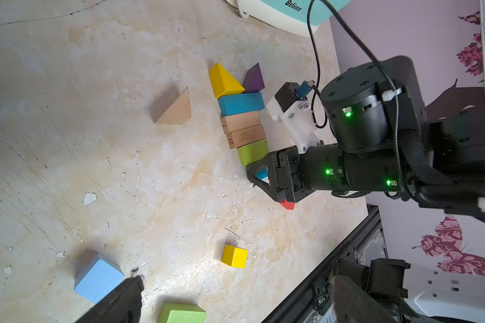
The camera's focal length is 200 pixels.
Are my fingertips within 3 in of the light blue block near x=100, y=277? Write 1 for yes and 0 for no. 0
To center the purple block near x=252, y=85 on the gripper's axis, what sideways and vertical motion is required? Right: 3 cm, up: 6 cm.
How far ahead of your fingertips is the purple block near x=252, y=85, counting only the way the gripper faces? 31 cm.
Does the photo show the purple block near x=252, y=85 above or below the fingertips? Above.
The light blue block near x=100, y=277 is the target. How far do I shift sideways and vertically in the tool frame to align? Left: 13 cm, down: 8 cm.
